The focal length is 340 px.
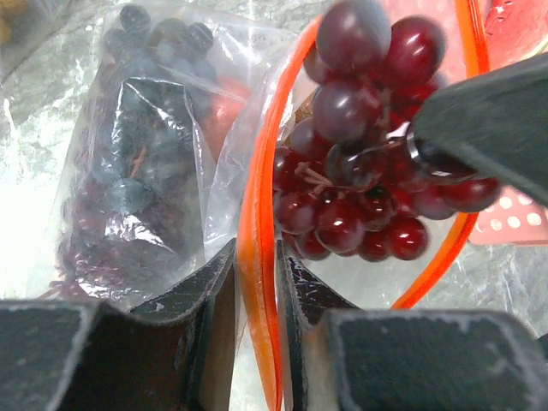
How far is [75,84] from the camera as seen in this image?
0.246m

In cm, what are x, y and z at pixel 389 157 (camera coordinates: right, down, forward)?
(3.9, -1.7, 11.3)

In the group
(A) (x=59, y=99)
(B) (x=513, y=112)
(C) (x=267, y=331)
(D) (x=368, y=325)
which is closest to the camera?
(D) (x=368, y=325)

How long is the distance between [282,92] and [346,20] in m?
0.029

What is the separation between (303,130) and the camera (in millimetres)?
131

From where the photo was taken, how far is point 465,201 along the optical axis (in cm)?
11.2

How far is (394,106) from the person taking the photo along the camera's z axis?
11.6 cm

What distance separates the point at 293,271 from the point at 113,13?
0.883ft

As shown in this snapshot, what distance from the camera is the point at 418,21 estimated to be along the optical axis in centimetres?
9.7

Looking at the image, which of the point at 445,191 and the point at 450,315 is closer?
the point at 450,315

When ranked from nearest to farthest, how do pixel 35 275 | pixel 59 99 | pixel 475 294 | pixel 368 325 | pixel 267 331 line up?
1. pixel 368 325
2. pixel 267 331
3. pixel 35 275
4. pixel 59 99
5. pixel 475 294

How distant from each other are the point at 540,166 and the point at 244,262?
0.086 metres

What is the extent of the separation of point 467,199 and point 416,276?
0.178 metres

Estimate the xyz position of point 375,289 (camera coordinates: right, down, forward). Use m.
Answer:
(0.080, 0.064, 0.262)

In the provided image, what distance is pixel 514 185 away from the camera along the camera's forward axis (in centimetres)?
8.6

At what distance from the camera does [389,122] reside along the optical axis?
4.53 inches

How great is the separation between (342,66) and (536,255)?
0.310 meters

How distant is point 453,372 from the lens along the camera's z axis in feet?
0.096

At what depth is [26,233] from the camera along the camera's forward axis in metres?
0.222

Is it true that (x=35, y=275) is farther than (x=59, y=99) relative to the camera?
No

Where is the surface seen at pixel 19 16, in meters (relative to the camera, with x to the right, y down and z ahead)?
(-0.172, -0.130, 0.226)
